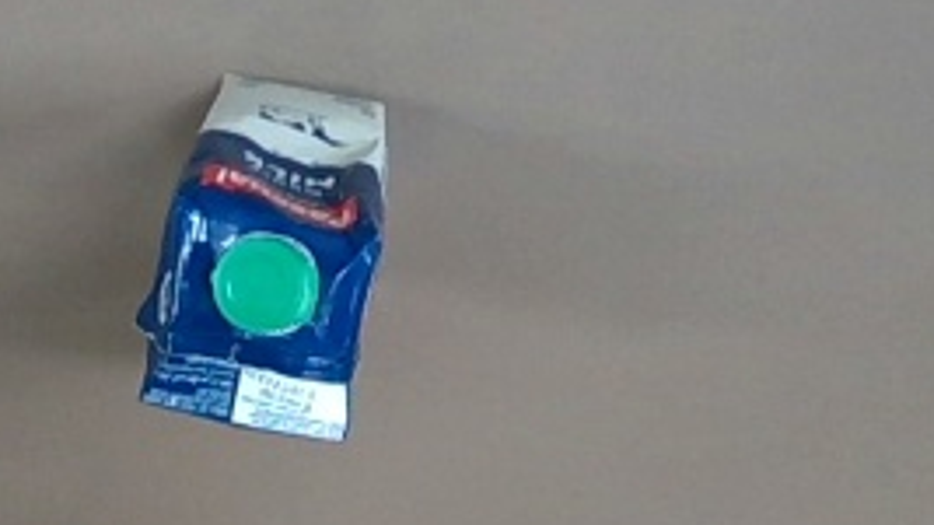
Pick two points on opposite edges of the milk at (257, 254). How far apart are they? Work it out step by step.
Real size ≈ 6.9 cm
Edges: (167, 237), (373, 276)
Size in pixels = sqrt((373 - 167)^2 + (276 - 237)^2) = 210 px
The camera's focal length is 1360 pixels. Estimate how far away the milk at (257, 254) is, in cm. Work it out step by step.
Distance = focal length * real size / size in pixels = 1360 * 6.9 / 210 = 44.7 cm
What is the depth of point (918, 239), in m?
0.640
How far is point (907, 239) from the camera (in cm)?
64.0
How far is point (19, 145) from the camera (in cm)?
63.6
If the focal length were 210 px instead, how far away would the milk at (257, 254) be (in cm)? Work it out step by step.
Distance = focal length * real size / size in pixels = 210 * 6.9 / 210 = 6.9 cm
